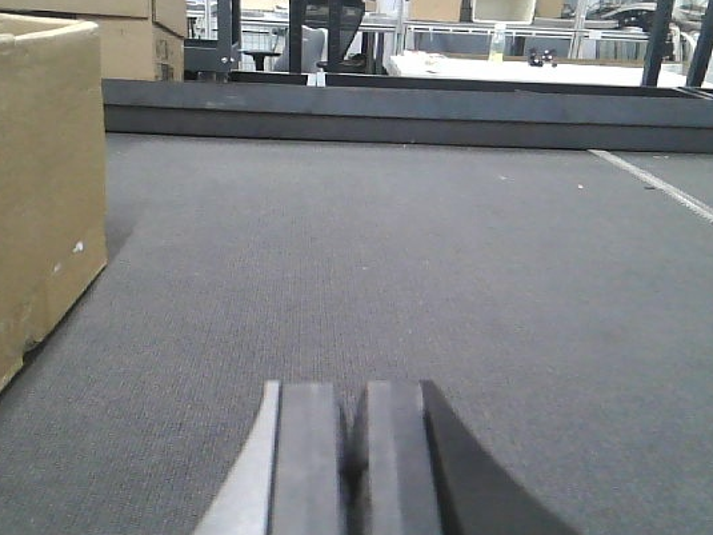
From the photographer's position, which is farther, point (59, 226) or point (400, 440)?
point (59, 226)

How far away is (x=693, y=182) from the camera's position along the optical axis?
0.85m

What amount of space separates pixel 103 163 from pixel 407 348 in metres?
0.27

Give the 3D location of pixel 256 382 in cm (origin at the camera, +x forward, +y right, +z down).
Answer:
(39.3, -6.0, 6.8)

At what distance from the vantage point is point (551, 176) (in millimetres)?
854

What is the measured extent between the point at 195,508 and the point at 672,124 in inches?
37.40

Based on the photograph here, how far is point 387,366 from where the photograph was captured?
0.42 metres

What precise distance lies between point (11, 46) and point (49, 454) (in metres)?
0.21

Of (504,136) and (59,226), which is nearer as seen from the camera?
(59,226)

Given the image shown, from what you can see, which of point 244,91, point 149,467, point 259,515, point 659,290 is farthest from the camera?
point 244,91

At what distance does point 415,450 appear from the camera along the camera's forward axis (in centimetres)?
9.5

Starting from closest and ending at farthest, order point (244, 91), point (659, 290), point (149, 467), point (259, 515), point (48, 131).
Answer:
point (259, 515)
point (149, 467)
point (48, 131)
point (659, 290)
point (244, 91)

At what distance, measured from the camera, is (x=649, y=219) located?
713 millimetres

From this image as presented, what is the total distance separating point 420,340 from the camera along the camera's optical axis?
45.1cm

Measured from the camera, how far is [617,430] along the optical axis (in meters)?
0.37

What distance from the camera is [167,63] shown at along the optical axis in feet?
3.29

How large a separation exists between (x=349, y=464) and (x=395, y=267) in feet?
1.54

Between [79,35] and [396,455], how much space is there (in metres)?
0.43

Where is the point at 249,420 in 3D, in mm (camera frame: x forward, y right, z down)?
(360, -58, 83)

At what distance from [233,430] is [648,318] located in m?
0.32

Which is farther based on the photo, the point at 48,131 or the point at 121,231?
the point at 121,231

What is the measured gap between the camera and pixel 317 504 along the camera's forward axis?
0.09 m

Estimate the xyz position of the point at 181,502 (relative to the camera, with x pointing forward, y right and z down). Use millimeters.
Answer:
(304, -80, 107)
